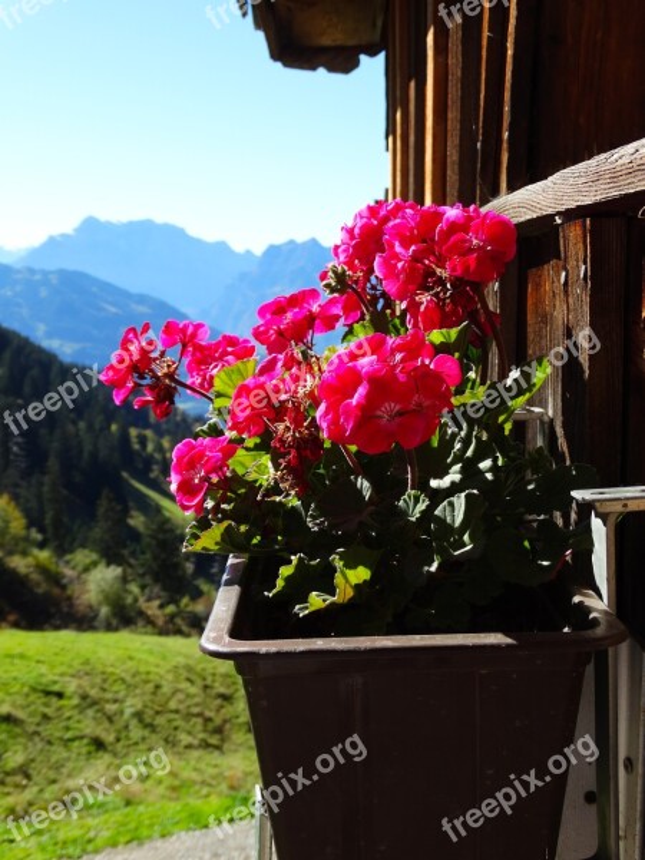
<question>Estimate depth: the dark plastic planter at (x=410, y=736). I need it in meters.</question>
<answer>The dark plastic planter at (x=410, y=736) is at a depth of 0.657 meters.</answer>
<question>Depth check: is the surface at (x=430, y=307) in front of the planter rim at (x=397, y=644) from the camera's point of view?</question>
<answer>nope</answer>
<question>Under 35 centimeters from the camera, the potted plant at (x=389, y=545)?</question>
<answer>nope</answer>
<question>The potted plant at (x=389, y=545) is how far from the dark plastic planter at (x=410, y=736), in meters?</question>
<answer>As the crow flies, the dark plastic planter at (x=410, y=736) to the potted plant at (x=389, y=545) is 0.105 meters.</answer>
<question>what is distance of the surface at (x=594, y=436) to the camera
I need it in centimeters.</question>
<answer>The camera sees the surface at (x=594, y=436) at a depth of 80.3 centimeters.</answer>
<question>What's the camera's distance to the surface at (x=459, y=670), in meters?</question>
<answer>The camera is separated from the surface at (x=459, y=670) by 0.645 meters.</answer>
